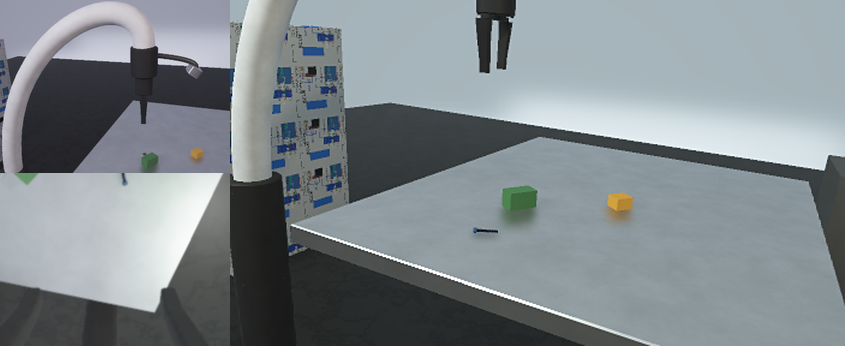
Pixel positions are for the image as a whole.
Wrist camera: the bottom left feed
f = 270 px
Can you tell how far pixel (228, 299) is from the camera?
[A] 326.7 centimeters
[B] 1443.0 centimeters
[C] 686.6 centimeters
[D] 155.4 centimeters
[D] 155.4 centimeters
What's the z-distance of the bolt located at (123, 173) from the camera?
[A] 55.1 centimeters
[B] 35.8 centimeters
[B] 35.8 centimeters
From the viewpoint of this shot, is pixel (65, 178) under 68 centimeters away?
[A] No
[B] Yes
[B] Yes
